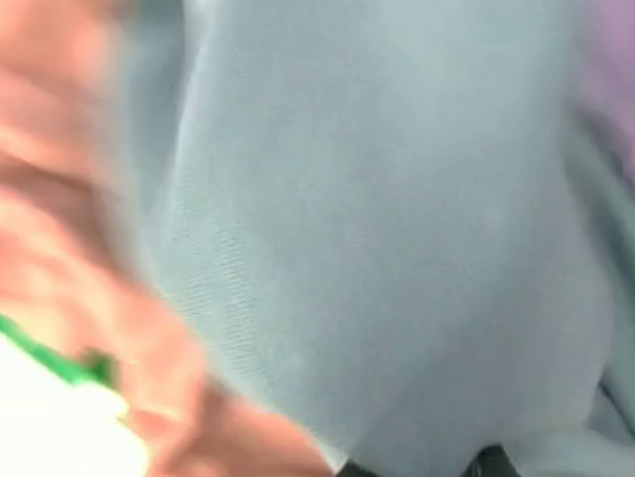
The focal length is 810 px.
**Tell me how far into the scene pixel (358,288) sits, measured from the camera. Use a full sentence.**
The camera sees pixel (358,288) at a depth of 12.3 centimeters.

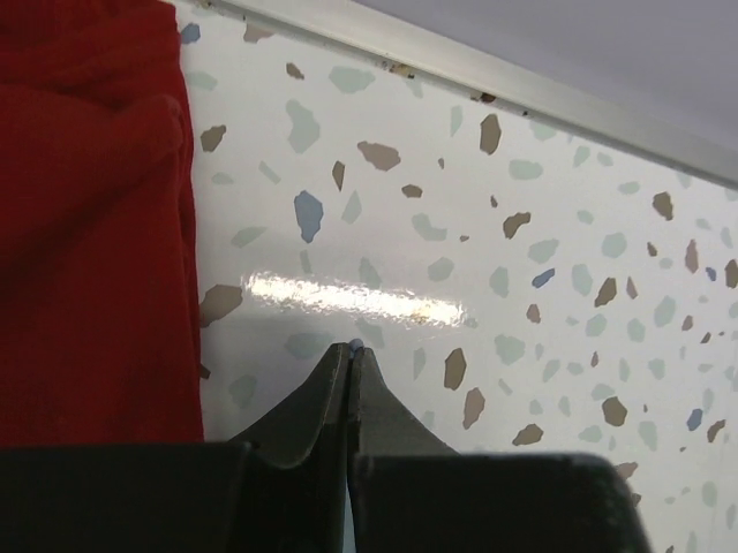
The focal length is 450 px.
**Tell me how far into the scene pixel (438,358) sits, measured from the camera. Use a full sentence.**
The camera sees pixel (438,358) at a depth of 21.9 centimeters.

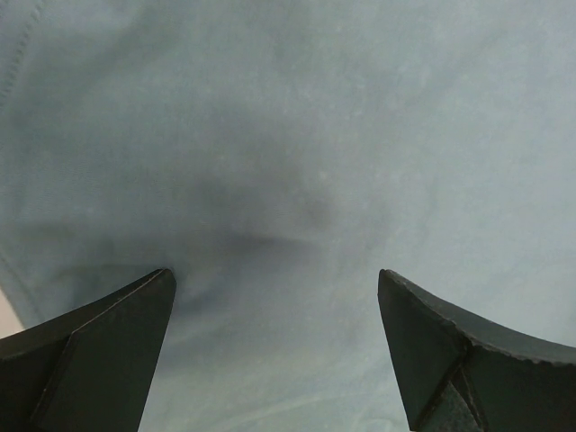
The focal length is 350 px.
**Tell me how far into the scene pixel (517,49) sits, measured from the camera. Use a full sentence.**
The camera sees pixel (517,49) at a depth of 19.7 centimeters.

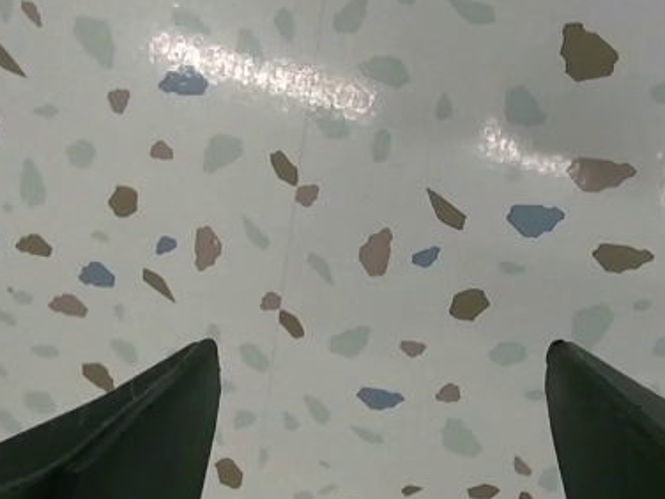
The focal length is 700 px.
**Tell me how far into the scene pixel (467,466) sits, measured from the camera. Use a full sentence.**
The camera sees pixel (467,466) at a depth of 28.8 centimeters.

